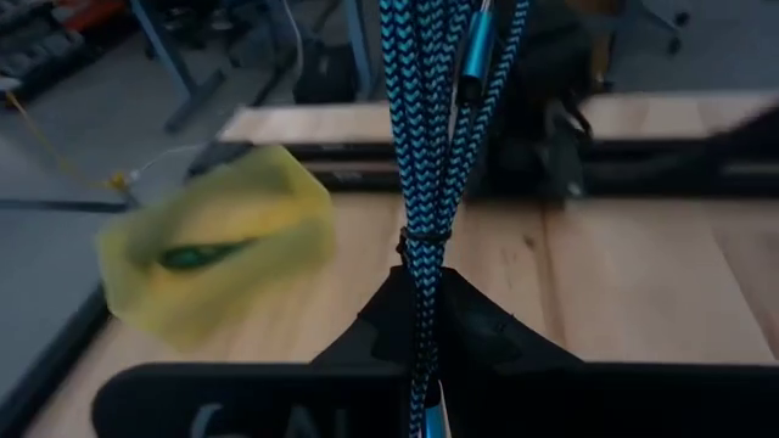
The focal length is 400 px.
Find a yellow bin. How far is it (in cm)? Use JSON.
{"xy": [258, 202], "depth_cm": 43.6}
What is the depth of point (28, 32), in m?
3.293
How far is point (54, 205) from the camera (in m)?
2.077
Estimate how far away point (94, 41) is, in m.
3.680
